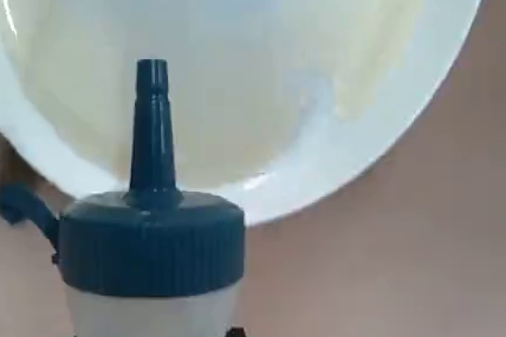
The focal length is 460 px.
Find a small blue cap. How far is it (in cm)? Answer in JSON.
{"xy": [154, 239], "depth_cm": 9.1}
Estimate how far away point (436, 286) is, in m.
0.302
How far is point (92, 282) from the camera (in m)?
0.095
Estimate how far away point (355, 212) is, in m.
0.248
